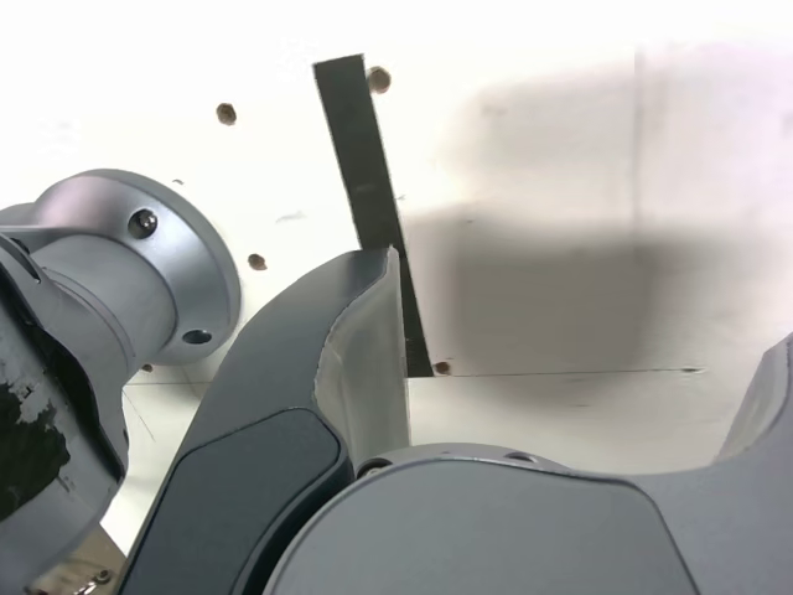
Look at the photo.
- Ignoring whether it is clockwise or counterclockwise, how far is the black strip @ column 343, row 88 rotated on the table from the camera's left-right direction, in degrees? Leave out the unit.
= 77
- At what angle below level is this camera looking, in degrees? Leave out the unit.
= 57
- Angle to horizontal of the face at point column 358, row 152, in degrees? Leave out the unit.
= 0
